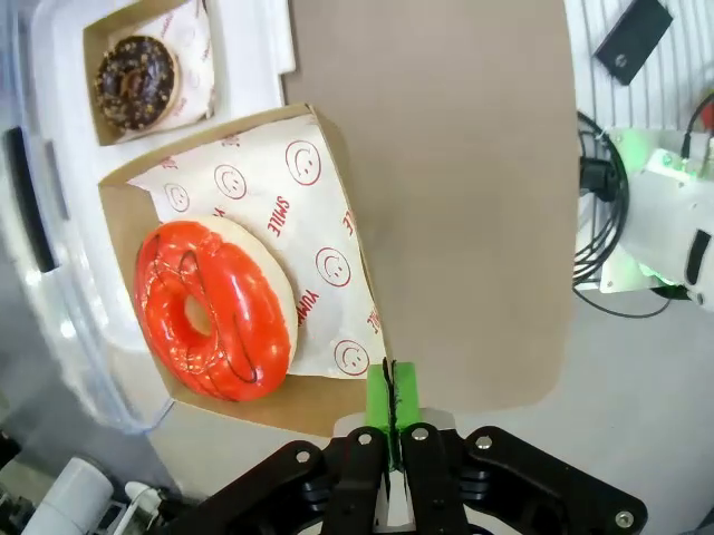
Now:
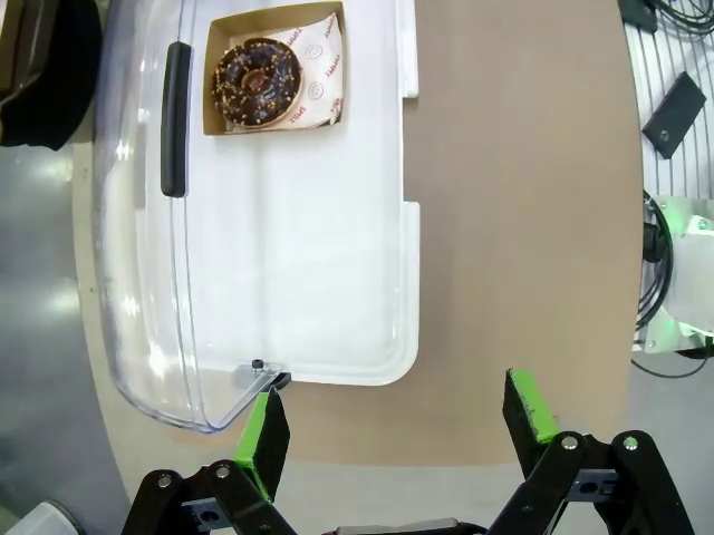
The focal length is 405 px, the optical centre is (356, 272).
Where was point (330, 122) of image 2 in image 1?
[207, 115]
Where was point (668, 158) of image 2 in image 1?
[627, 85]
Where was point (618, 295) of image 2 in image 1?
[549, 256]
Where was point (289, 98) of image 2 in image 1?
[165, 97]
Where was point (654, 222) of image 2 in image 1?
[607, 158]
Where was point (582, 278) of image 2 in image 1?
[505, 240]
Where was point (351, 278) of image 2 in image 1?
hidden
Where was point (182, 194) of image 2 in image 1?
[52, 265]
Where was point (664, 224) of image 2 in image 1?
[618, 161]
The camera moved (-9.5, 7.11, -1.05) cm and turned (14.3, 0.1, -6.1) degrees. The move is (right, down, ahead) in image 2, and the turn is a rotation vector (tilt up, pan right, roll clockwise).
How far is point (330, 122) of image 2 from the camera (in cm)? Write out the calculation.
Same point in image 1: (207, 115)
Lens distortion: too large to triangulate
Depth by eye ~ 35.5 cm
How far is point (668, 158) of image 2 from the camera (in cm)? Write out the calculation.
Same point in image 1: (627, 85)
Lens distortion: too large to triangulate
Depth by eye ~ 45.3 cm
